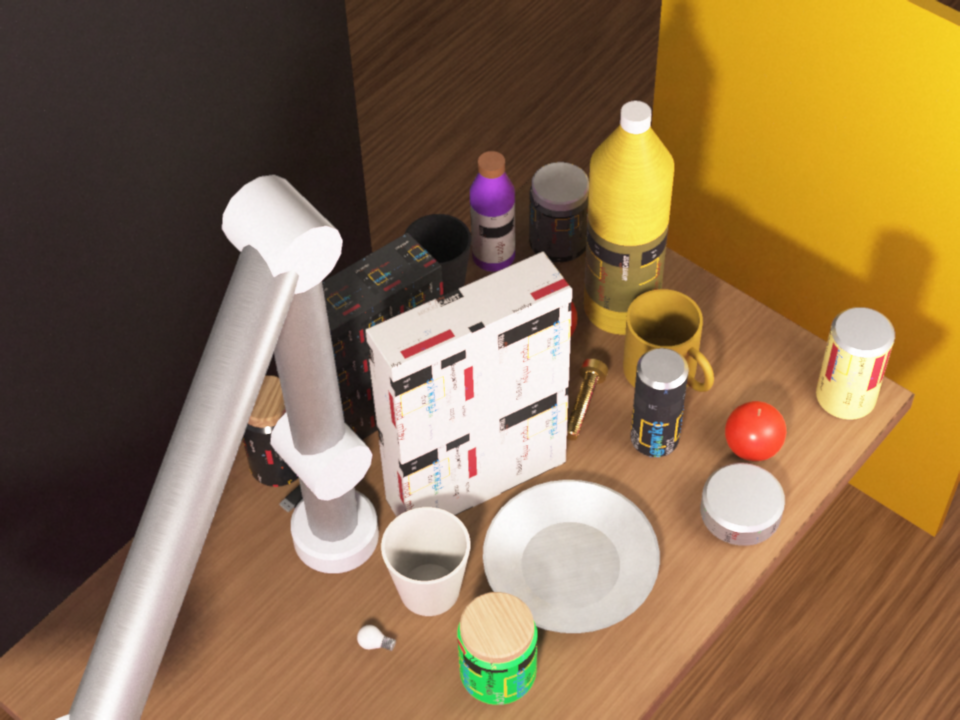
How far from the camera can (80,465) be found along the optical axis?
2229 millimetres

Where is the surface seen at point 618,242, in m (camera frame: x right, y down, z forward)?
(0.148, -0.126, 1.804)

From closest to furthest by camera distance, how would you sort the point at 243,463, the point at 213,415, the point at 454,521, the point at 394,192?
the point at 213,415 < the point at 454,521 < the point at 243,463 < the point at 394,192

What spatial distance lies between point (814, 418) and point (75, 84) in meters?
0.887

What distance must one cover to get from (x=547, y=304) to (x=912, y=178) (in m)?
0.666

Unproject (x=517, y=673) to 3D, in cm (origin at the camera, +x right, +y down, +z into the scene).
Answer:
(3.6, 29.9, 160.7)

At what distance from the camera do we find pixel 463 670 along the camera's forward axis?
1634mm

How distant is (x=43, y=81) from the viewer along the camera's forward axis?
179.7 centimetres

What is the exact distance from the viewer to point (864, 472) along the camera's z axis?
2502 mm

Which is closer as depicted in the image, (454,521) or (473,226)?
(454,521)

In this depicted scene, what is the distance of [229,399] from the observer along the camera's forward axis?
1326 mm

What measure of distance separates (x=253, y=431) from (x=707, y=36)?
0.808 m

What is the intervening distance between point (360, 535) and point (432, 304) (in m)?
0.290

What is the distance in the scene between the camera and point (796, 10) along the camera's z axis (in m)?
1.988

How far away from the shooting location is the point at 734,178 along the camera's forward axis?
7.431ft

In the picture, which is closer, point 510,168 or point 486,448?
point 486,448

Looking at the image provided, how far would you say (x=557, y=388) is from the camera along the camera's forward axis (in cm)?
170.5
